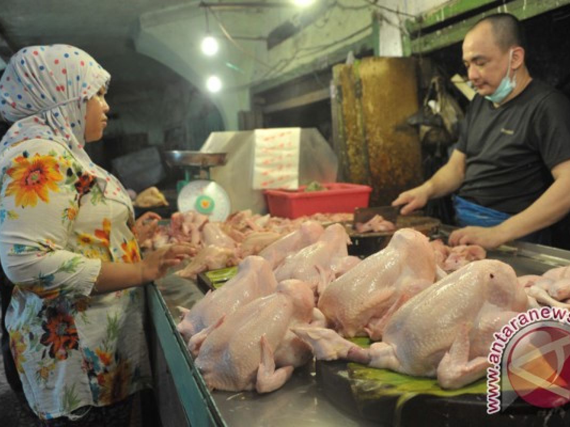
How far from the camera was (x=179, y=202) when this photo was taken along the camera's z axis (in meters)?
4.40

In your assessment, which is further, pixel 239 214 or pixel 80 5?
pixel 80 5

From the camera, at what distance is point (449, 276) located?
1.49 metres

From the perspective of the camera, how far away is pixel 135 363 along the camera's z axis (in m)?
2.57

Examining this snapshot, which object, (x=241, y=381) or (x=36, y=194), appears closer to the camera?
(x=241, y=381)

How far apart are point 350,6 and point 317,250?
532 cm

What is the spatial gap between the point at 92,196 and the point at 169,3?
7.23 metres

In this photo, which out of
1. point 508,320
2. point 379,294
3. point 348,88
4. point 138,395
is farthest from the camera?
point 348,88

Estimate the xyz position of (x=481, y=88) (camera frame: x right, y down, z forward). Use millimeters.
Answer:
(1450, -920, 3439)

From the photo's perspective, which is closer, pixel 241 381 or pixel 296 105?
pixel 241 381

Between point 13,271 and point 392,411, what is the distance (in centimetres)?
163

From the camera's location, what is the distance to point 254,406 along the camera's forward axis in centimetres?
134

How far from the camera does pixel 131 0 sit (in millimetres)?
7966

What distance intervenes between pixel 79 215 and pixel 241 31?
8117 mm

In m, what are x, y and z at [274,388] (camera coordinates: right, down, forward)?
(-0.03, 0.52, 1.39)

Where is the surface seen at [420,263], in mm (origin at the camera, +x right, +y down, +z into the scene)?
(510, 188, 1762)

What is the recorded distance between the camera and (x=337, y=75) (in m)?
4.85

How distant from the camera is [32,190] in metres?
1.96

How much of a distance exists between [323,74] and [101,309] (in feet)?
19.1

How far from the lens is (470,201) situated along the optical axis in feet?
12.4

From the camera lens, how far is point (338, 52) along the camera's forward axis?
649 centimetres

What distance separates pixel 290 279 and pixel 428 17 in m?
3.82

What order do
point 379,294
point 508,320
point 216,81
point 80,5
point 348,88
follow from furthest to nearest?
point 216,81 > point 80,5 > point 348,88 > point 379,294 > point 508,320
